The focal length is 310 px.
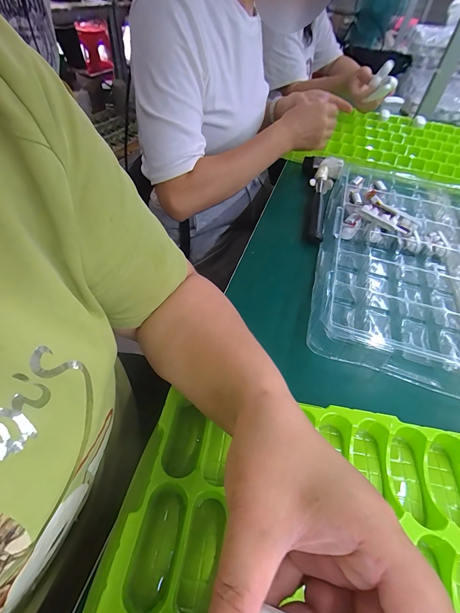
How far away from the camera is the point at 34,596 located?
0.236 metres

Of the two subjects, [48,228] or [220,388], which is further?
[220,388]

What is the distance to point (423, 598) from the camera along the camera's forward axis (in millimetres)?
118

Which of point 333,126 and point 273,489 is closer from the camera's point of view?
point 273,489

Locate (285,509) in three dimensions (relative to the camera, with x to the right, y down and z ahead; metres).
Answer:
(0.025, 0.093, 0.139)

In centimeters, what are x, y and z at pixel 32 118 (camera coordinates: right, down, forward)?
(-9.5, -9.0, 14.6)

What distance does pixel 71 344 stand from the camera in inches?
7.70

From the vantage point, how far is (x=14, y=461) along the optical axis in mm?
174

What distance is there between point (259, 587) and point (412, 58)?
4.929ft

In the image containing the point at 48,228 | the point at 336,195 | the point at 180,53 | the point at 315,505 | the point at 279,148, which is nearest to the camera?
the point at 315,505

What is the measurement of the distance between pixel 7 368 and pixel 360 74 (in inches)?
36.54

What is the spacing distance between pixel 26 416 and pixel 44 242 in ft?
0.337

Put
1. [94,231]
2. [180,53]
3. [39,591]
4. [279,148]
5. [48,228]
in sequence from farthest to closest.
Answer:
[279,148] > [180,53] > [39,591] > [94,231] > [48,228]

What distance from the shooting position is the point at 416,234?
0.474 meters

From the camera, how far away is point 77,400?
0.645ft

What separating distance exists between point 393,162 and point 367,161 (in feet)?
0.217

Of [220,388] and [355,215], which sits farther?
[355,215]

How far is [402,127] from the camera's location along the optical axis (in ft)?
2.538

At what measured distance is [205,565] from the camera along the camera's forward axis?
0.218 meters

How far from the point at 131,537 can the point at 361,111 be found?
0.937m

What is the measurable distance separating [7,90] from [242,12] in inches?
21.21

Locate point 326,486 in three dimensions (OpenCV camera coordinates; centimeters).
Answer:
(4.5, 8.5, 14.4)

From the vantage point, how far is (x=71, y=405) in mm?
194
